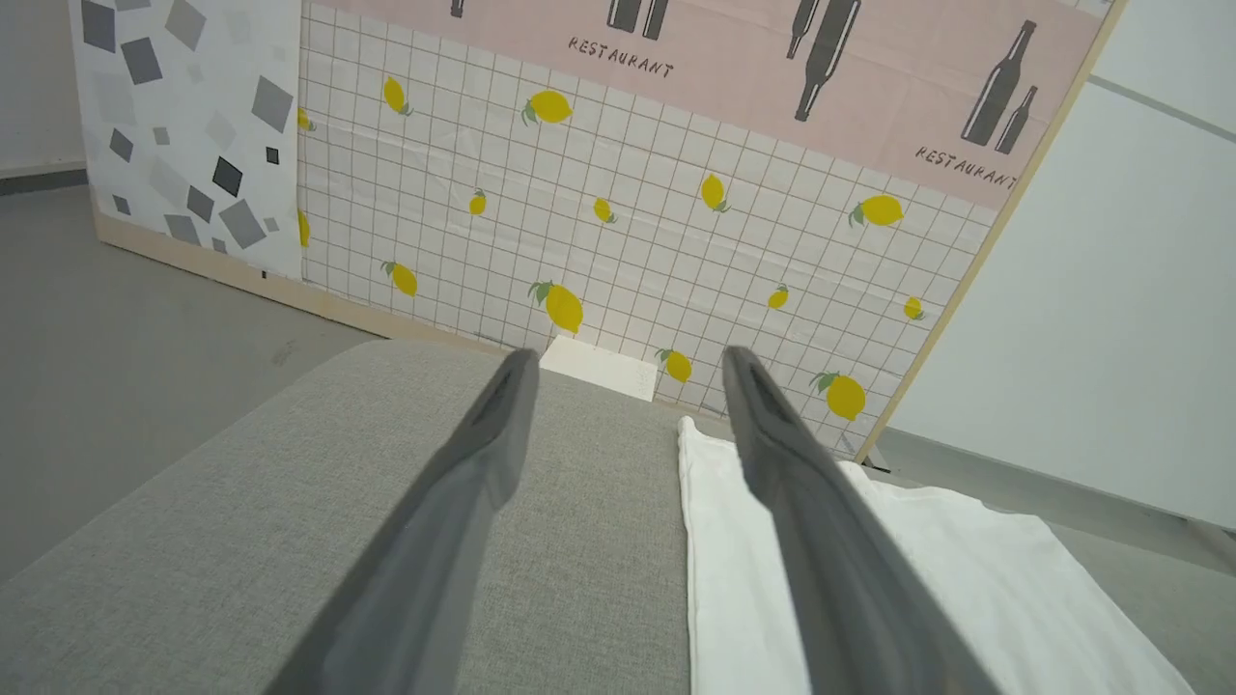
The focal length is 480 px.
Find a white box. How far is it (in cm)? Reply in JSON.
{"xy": [599, 367], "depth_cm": 92.7}
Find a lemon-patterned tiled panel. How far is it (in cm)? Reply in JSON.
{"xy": [627, 211], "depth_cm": 87.4}
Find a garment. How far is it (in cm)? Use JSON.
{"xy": [928, 542], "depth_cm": 36.2}
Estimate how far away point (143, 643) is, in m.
0.188
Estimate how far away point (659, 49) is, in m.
0.762
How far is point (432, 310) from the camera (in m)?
1.026
